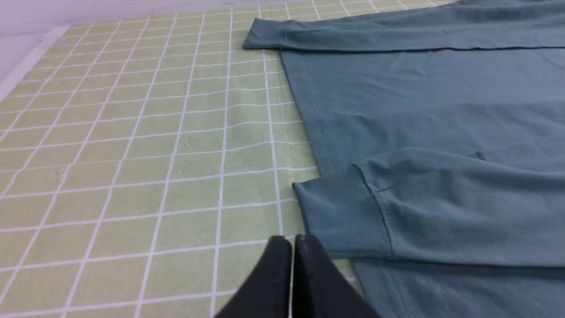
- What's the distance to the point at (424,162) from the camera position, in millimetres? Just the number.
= 334
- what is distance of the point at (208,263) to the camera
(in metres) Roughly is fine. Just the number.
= 0.28
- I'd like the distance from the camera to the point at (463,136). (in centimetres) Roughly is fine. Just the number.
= 37
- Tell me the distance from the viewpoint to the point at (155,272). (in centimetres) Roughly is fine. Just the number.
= 28
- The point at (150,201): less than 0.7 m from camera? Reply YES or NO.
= YES.
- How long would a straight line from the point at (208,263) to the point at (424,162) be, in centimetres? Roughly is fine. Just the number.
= 19
